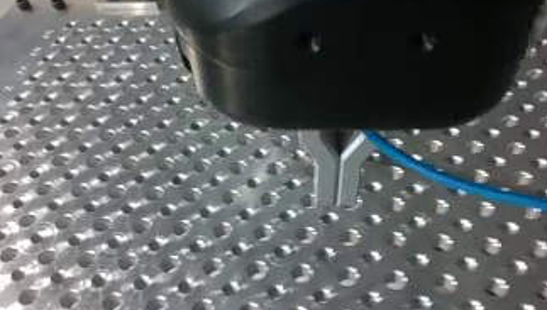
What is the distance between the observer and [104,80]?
335 millimetres

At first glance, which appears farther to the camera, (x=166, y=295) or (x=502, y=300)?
(x=166, y=295)

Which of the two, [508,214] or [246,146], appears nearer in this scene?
[508,214]

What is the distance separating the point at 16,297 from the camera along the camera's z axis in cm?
23.3

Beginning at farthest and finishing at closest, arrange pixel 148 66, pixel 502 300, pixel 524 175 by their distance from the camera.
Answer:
pixel 148 66 → pixel 524 175 → pixel 502 300

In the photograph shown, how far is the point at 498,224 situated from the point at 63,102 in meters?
0.258

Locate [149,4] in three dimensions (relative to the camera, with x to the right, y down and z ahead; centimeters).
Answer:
(-9.0, -11.0, 38.5)

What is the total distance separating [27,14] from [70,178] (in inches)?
7.28

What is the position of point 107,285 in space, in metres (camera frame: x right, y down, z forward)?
(-0.074, 0.058, 0.232)

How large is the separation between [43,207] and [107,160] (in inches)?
1.57

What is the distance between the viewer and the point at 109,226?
25.6 centimetres

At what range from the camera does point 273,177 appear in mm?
263

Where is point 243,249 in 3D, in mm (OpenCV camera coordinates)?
(-14, 44, 235)

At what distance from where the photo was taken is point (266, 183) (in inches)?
10.27

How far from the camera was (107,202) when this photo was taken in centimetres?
26.6

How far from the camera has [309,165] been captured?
0.266 m

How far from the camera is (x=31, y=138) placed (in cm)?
30.6

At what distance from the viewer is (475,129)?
0.269 m

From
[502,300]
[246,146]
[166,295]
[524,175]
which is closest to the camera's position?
[502,300]

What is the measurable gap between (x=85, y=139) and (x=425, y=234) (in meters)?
0.194

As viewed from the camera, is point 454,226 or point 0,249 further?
point 0,249

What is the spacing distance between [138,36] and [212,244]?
0.618 ft

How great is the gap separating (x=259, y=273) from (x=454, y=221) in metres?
0.092
